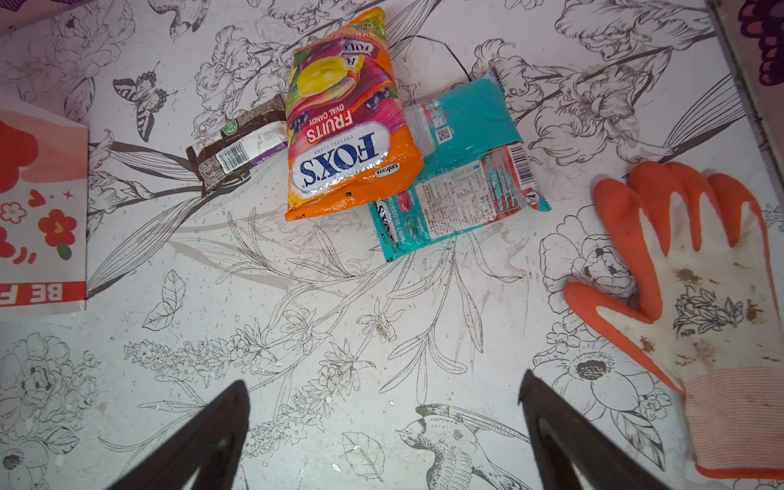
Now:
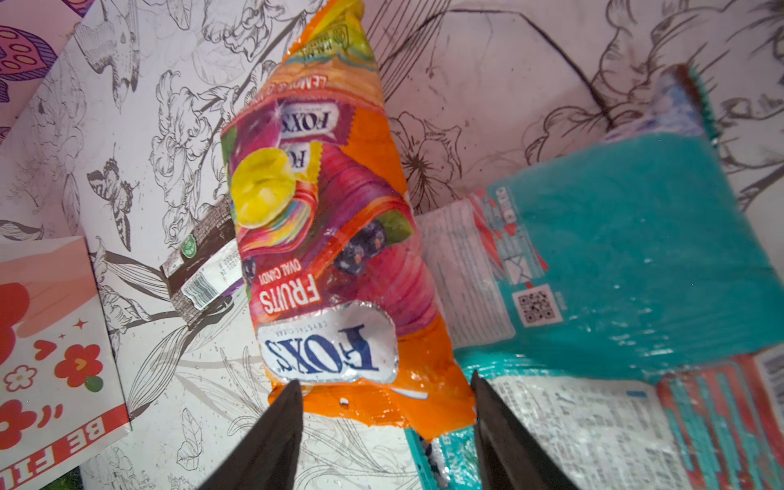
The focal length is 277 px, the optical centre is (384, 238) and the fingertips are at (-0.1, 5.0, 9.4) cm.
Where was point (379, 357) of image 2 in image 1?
[379, 147]
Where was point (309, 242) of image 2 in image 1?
[351, 96]
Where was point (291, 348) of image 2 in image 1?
[323, 159]
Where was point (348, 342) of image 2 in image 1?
[363, 144]
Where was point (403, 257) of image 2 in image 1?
[396, 103]
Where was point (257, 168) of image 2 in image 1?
[324, 64]
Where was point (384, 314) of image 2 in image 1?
[384, 127]
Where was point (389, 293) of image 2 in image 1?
[387, 117]
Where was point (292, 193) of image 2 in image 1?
[345, 75]
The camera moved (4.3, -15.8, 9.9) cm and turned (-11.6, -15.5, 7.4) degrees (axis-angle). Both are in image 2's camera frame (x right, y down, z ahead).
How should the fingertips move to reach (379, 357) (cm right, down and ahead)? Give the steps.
In image 1: (379, 147)
Lens distortion: small
With the camera's turn undone = (379, 147) rotated by (11.6, 15.5, -7.4) degrees = (441, 72)
Shift in y = 72 - 357 = -285 px
Pixels from centre = 72 - 238 = -166 px
Depth = (focal length · move down - pixels from centre · move ahead) / shift = (277 · (-15.8) - (-166) · 9.9) / (-285) = (-4376.6 - (-1643.4)) / (-285) = -2733.2 / (-285) = 9.6 cm
Right of the camera ≈ -0.2 cm
Down from the camera ≈ 3.9 cm
From the fingertips = (right, down, depth) - fingertips = (-0.2, 3.9, 9.6) - (-0.1, 5.0, 9.4) = (-0.1, -1.1, 0.2) cm
If I closed now, would that point be between the fingertips? maybe
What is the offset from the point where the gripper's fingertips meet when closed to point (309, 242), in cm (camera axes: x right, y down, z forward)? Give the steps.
In image 1: (351, 96)
Lens distortion: small, but non-square pixels can throw off triangulation
Depth by eye ≈ 10.9 cm
Right of the camera = (x - centre x) · depth / focal length = (309 - 384) · 10.9 / 277 = -3.0 cm
Down from the camera = (y - centre y) · depth / focal length = (242 - 238) · 10.9 / 277 = 0.2 cm
From the fingertips = (right, down, depth) - fingertips = (-3.0, 0.2, 10.9) - (-0.1, 5.0, 9.4) = (-2.9, -4.8, 1.5) cm
If I closed now, would that point be between the fingertips? no
